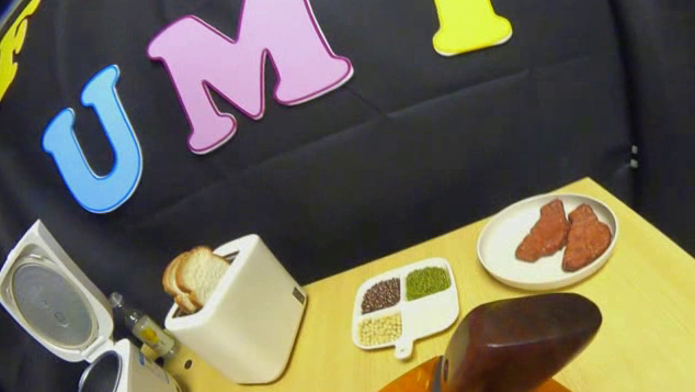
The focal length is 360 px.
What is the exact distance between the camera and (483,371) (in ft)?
0.21

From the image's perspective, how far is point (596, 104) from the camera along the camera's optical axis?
619mm

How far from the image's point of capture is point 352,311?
20.60 inches

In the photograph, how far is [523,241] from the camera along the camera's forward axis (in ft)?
1.48

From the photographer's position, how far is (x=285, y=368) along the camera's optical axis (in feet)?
1.53

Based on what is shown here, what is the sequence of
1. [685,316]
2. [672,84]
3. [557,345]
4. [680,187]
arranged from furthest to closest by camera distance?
[680,187], [672,84], [685,316], [557,345]

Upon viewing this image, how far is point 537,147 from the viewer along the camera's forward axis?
2.179ft

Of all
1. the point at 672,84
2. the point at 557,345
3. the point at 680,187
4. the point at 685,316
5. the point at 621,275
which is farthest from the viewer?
the point at 680,187

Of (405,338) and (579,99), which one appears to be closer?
(405,338)

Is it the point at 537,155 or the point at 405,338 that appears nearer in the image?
the point at 405,338

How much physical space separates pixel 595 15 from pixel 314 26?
1.980 ft

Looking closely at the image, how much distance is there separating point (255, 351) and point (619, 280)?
489 millimetres

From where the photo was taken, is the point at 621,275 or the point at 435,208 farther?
the point at 435,208

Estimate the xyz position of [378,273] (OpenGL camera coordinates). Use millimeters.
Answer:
(48, -147, -576)

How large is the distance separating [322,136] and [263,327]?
396 millimetres

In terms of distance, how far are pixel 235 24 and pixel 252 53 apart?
0.270 ft

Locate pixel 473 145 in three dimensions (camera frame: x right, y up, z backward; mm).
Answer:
(248, 118, -667)

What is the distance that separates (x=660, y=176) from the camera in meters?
0.59

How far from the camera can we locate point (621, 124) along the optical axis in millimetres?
632

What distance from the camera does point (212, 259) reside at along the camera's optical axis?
0.49 meters

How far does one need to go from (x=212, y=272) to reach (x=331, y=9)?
53.6 cm

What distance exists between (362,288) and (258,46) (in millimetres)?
522

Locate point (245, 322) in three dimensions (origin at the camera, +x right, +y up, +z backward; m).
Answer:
(-0.153, -0.187, -0.443)
